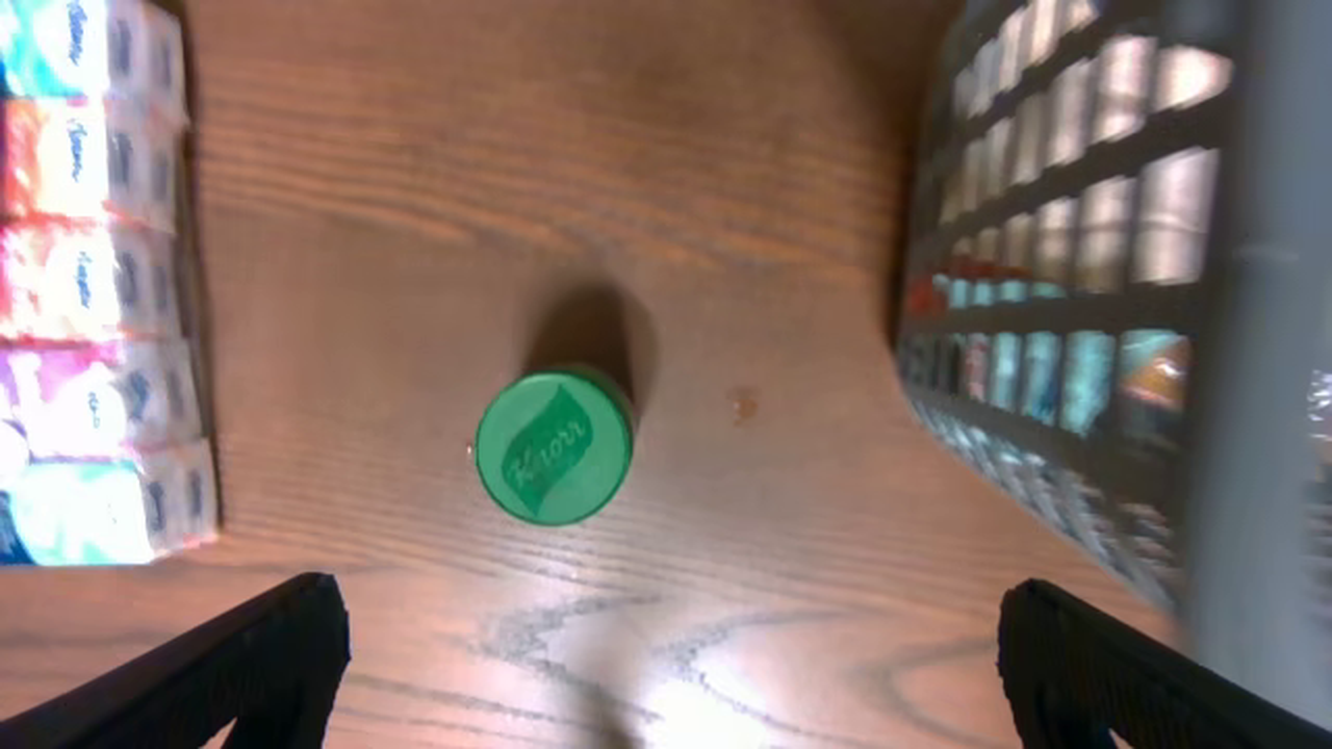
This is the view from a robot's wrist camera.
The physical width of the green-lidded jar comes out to 6.5 cm.
